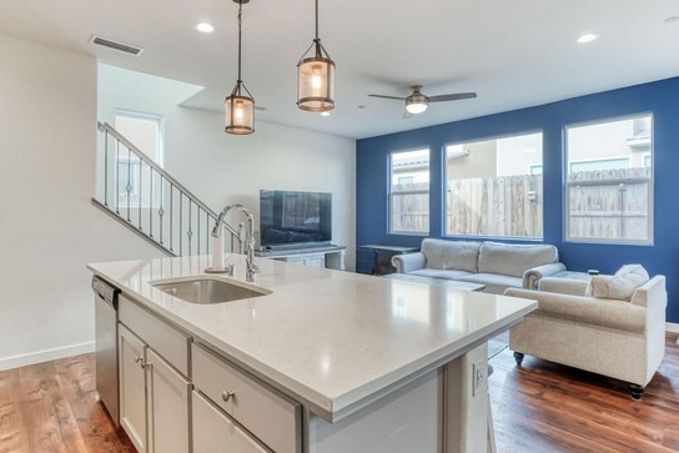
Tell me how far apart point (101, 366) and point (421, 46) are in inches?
136

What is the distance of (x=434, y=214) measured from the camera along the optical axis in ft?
21.2

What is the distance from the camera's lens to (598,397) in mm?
2735

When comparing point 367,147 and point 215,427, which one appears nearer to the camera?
point 215,427

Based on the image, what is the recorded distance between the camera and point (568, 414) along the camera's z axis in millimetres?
2493

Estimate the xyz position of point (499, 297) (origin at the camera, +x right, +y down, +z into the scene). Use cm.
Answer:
(67, 30, 163)

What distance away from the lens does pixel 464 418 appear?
1257 mm

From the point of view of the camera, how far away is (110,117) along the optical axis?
4.46 metres

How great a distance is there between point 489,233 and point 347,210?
8.82 ft

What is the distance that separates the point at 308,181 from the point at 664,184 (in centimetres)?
479

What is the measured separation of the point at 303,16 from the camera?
274cm

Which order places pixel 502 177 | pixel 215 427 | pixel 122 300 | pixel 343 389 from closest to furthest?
pixel 343 389, pixel 215 427, pixel 122 300, pixel 502 177

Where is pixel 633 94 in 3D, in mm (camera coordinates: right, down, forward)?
(3424, -1551, 4523)

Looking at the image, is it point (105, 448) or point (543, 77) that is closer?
point (105, 448)

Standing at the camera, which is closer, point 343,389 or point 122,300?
point 343,389

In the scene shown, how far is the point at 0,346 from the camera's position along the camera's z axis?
302 cm

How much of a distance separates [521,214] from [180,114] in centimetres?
505

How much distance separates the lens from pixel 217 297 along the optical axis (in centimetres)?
217

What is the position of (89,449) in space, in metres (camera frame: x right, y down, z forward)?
(-1.36, 1.21, 2.02)

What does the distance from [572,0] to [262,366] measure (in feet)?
10.1

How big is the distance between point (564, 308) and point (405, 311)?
6.81 feet

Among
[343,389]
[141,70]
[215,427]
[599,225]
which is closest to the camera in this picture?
[343,389]

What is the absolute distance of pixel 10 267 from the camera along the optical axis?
3043mm
